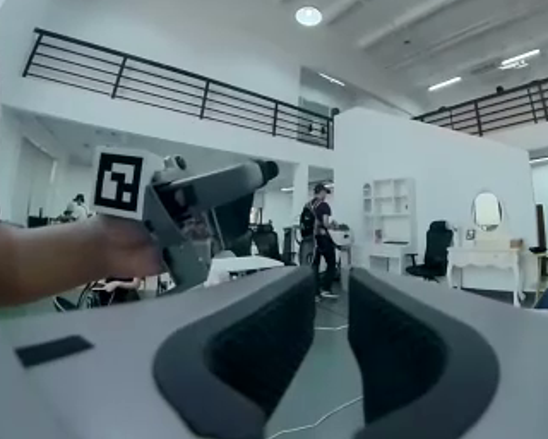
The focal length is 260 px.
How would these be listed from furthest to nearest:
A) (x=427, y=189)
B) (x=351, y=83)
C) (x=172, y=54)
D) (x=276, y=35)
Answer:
(x=351, y=83)
(x=276, y=35)
(x=172, y=54)
(x=427, y=189)

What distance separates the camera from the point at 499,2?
10.010 ft

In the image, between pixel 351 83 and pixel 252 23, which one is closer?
pixel 252 23

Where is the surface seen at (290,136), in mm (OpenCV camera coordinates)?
(329, -1871, 5714)

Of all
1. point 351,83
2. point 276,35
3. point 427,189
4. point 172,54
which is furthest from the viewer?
point 351,83

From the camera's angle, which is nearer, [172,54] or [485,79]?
[172,54]

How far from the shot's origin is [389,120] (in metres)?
4.39

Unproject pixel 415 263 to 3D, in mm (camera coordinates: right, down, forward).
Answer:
(2264, 822, 3953)

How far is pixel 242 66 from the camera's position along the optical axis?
16.281ft

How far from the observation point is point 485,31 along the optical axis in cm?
399.9

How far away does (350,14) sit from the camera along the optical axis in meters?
4.92

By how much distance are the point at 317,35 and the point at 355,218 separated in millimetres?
4830

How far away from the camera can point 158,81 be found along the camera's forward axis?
14.123 feet

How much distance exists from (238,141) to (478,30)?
6601 mm

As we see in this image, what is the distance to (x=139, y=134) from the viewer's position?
4212 millimetres

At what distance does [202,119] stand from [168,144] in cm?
78.9

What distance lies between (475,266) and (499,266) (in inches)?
18.62

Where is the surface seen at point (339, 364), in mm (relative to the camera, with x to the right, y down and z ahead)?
(525, 1319, 2258)

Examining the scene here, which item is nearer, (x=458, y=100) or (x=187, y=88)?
(x=187, y=88)

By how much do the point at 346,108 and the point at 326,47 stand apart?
79.38 inches

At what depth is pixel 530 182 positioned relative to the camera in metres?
2.40

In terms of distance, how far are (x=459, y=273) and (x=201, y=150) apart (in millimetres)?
4869

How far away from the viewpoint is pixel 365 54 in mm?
6239
